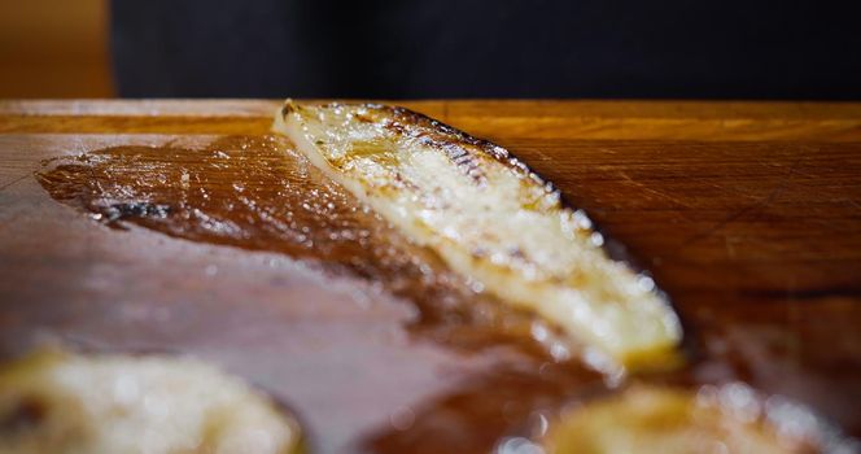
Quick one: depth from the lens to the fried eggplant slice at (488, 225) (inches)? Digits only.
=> 10.4
